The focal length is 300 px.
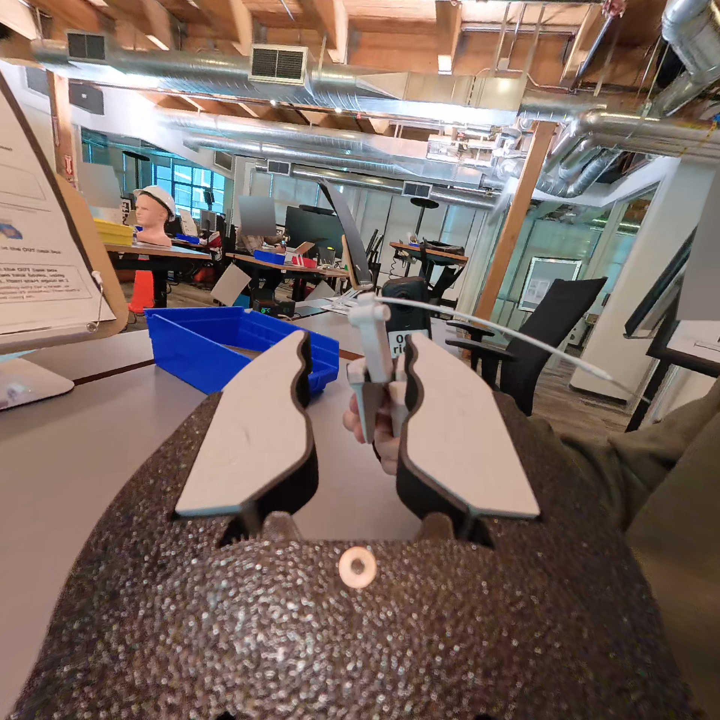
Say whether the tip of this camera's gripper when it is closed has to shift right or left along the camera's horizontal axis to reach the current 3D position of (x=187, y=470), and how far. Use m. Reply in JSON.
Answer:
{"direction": "left", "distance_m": 0.039}

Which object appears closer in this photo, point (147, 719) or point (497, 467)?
point (147, 719)

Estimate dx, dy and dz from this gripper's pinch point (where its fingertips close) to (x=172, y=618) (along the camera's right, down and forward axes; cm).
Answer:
(-2.7, 4.8, -10.0)

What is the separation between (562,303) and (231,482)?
140.7 cm

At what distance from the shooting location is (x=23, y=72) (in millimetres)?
4750

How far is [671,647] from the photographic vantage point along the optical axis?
0.204m

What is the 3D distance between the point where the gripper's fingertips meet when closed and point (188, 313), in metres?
0.574

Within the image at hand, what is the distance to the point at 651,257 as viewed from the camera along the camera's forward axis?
3.142m

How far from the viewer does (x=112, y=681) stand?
0.126 ft

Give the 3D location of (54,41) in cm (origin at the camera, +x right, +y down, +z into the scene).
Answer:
(-401.1, -418.3, 396.2)

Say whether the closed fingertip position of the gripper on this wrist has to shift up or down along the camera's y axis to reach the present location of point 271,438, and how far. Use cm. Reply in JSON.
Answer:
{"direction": "down", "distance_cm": 3.0}

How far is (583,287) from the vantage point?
3.550 feet

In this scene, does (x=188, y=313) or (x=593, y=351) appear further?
(x=593, y=351)

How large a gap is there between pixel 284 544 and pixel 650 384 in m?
1.103

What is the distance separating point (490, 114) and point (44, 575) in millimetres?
4178

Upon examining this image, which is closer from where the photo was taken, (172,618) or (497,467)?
(172,618)

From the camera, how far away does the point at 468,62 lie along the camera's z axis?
131.17 inches

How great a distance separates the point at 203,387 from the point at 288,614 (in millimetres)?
515

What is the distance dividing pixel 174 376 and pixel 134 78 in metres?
5.635

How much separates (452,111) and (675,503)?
158.92 inches

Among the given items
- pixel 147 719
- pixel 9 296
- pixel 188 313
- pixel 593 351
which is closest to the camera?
pixel 147 719

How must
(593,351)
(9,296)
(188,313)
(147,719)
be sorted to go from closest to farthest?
(147,719) < (9,296) < (188,313) < (593,351)

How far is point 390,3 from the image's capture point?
121.63 inches

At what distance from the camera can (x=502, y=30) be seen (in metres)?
2.899

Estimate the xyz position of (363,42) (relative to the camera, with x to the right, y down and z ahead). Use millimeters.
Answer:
(46, -3742, 3556)

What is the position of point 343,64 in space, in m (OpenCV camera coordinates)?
(-0.177, -3.133, 3.205)

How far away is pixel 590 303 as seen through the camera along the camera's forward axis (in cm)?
100.4
